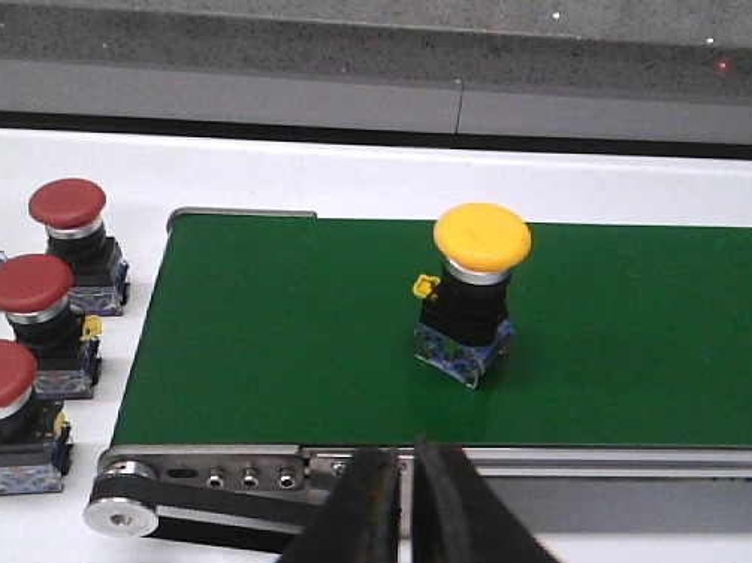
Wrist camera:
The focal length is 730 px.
0.05 meters wide hole, the yellow button at (483, 238) pass or not
Answer yes or no. Answer: Yes
which is deeper the yellow button at (483, 238) or the green conveyor belt at (666, 335) Answer: green conveyor belt
